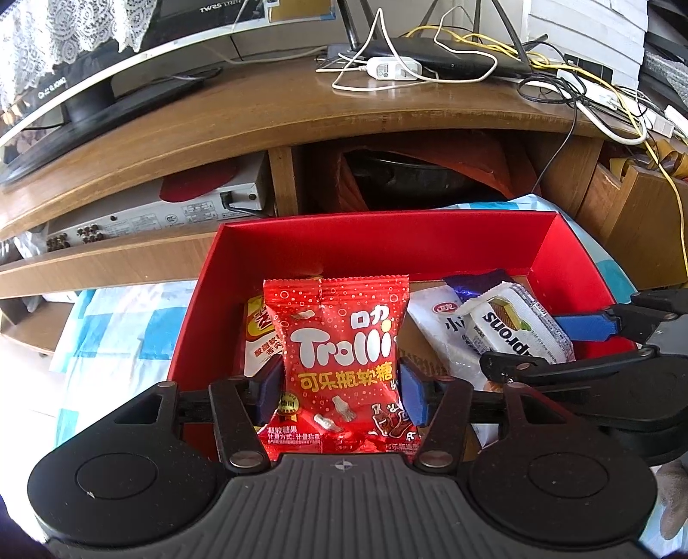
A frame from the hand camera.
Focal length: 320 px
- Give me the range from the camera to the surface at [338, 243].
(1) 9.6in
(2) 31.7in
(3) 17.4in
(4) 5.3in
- (1) 9.6in
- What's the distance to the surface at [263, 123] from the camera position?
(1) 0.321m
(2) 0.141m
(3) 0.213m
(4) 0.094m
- (3) 0.213m
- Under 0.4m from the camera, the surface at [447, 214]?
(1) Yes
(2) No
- (1) Yes
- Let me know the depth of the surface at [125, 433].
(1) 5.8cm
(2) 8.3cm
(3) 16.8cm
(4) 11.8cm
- (1) 5.8cm
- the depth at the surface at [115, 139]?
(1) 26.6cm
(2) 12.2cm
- (1) 26.6cm
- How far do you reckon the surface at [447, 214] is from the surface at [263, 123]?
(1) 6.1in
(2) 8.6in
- (1) 6.1in
